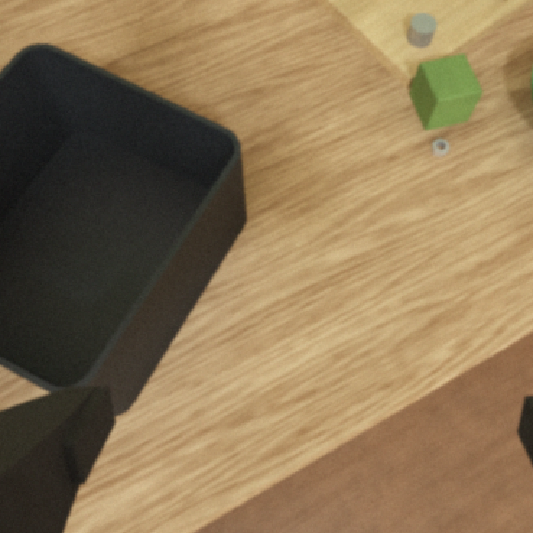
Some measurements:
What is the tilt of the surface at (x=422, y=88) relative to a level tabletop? about 89 degrees
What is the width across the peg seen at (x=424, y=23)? about 17 mm
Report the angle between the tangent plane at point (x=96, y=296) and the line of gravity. about 90 degrees
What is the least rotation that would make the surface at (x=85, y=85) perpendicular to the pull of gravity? about 90 degrees
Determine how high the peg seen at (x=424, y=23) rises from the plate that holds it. about 12 mm
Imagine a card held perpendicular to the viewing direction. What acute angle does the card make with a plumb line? about 67 degrees
